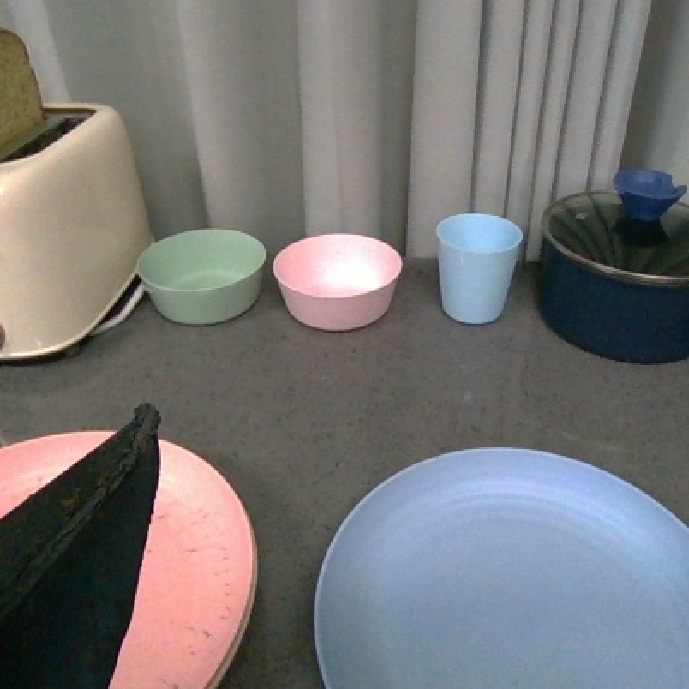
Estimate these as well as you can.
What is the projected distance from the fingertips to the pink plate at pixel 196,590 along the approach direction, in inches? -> 6.5
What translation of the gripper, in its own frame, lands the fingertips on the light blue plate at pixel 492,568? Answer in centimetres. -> 5.7 to the right / 27.2 down / 18.6 forward
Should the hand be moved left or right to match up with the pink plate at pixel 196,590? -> left
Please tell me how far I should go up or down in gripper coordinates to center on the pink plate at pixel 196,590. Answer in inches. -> 10.4 down
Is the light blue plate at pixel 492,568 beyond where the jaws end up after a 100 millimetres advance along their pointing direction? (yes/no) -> yes
